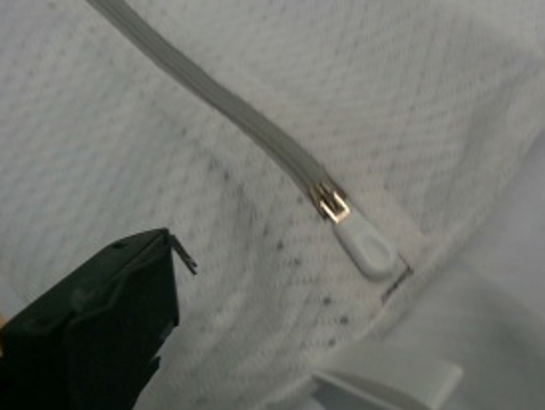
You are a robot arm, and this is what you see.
> Teleop here, how wide is the small white label at 392,387 so I can set the jaws?
1.3 cm
> Compute the real length of the small white label at 392,387.
3.1 cm
> What's the depth to the small white label at 392,387?
10.0 cm
